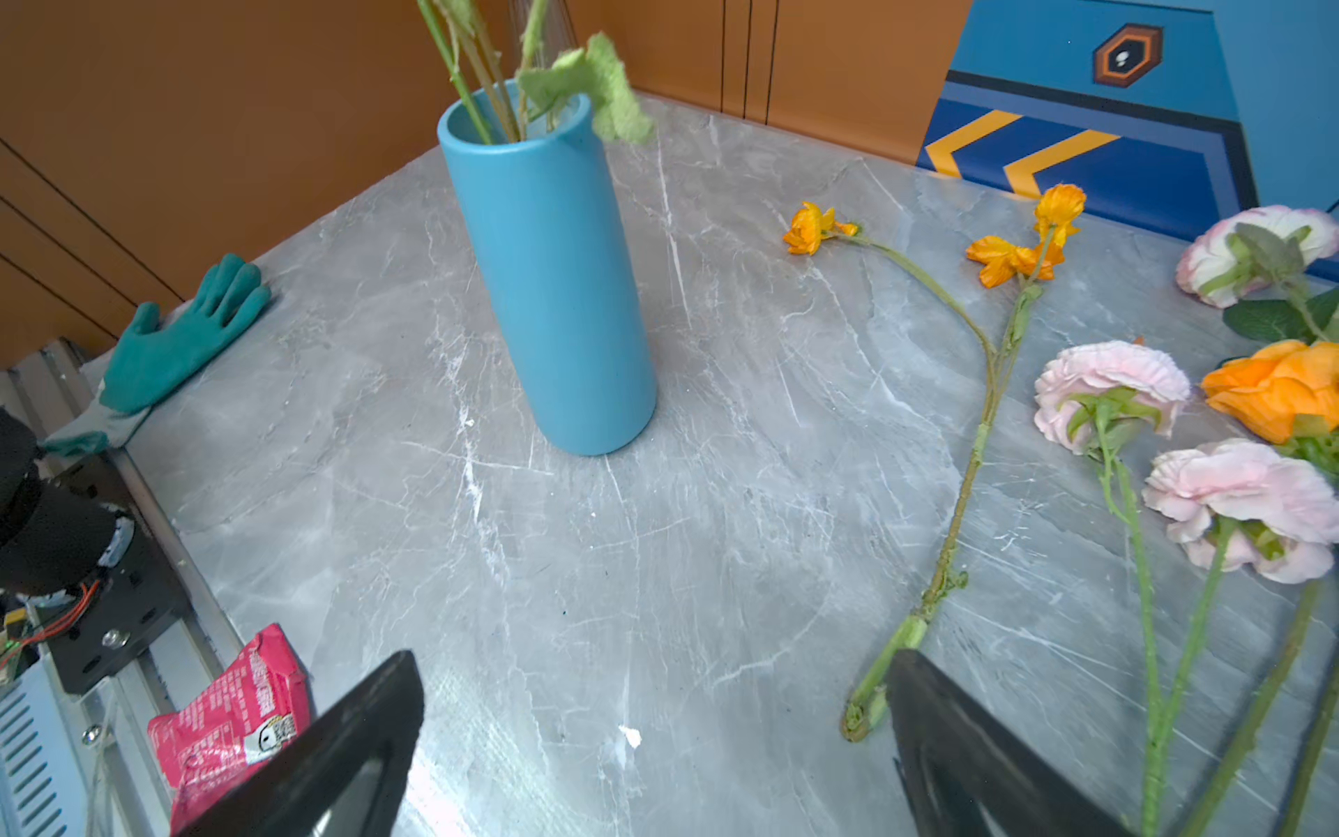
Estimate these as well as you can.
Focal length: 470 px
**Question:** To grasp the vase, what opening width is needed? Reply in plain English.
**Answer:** The span of the vase from edge to edge is 7.8 cm.

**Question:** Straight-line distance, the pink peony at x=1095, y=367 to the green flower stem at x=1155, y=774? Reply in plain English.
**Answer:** The estimated distance from the green flower stem at x=1155, y=774 to the pink peony at x=1095, y=367 is 20.7 cm.

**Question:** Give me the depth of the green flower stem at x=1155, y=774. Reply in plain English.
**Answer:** The green flower stem at x=1155, y=774 lies at roughly 22.5 cm from the camera.

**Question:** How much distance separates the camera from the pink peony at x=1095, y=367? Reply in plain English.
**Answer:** Relative to the camera, the pink peony at x=1095, y=367 sits at a depth of 30.0 cm.

